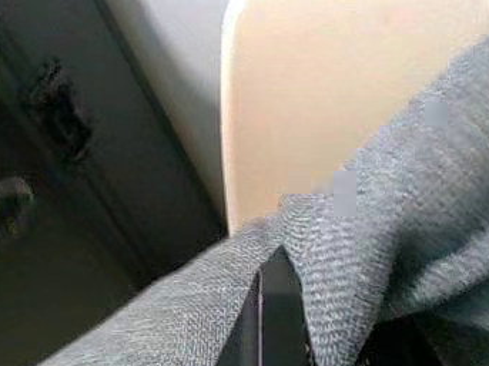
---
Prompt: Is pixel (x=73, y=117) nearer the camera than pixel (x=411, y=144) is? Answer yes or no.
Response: No.

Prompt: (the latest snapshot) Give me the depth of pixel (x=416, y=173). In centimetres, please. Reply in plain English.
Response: The photo places pixel (x=416, y=173) at a depth of 6.7 cm.

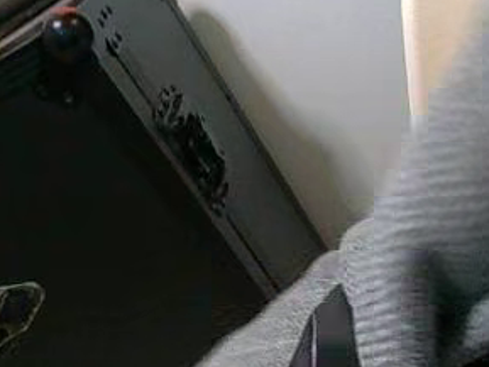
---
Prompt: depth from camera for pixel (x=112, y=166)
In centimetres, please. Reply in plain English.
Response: The camera sees pixel (x=112, y=166) at a depth of 58.7 cm.

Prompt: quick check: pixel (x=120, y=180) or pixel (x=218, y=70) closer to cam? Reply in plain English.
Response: When pixel (x=120, y=180) and pixel (x=218, y=70) are compared by distance to the camera, the closer is pixel (x=120, y=180).

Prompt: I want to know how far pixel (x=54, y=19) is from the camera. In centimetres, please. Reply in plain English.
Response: From the lens, pixel (x=54, y=19) is about 53.9 cm away.

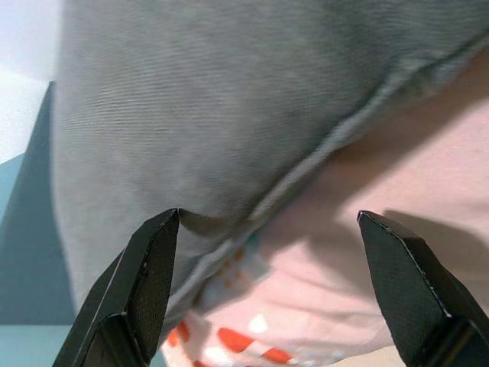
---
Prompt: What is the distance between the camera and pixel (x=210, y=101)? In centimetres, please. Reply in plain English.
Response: From the viewpoint of this photo, pixel (x=210, y=101) is 7.9 cm away.

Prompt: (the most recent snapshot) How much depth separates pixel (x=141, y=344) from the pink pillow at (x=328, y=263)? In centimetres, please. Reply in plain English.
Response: Relative to pixel (x=141, y=344), the pink pillow at (x=328, y=263) is further back by 7.2 cm.

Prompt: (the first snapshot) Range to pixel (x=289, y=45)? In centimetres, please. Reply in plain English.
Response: From the lens, pixel (x=289, y=45) is about 47.8 cm away.

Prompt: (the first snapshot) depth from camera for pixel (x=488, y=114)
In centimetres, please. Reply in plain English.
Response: The estimated depth of pixel (x=488, y=114) from the camera is 6.3 cm.

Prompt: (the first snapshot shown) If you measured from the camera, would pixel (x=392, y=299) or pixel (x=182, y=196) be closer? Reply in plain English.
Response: Checking pixel (x=392, y=299) against pixel (x=182, y=196), the one with less depth is pixel (x=392, y=299).

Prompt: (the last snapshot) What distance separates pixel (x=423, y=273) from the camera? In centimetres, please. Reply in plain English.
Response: The z-distance from the camera to pixel (x=423, y=273) is 7.7 cm.

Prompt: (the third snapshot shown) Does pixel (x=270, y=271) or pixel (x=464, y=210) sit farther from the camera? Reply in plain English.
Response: Seen from the camera, of pixel (x=270, y=271) and pixel (x=464, y=210) the further one is pixel (x=270, y=271).

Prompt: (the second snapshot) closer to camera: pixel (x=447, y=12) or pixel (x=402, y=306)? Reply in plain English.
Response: Looking at pixel (x=447, y=12) and pixel (x=402, y=306), what sits nearer the lens is pixel (x=402, y=306).

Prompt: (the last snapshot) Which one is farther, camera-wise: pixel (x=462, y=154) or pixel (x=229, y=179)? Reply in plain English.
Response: Given pixel (x=462, y=154) and pixel (x=229, y=179), the farther one from the lens is pixel (x=462, y=154).

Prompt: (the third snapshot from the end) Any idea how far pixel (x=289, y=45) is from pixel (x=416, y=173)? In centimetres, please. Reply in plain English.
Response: The 3D distance between pixel (x=289, y=45) and pixel (x=416, y=173) comes to 42.7 cm.

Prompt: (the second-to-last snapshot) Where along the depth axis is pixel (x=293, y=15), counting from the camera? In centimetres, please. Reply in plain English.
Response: Seen from the camera, pixel (x=293, y=15) lies at a depth of 88.4 cm.

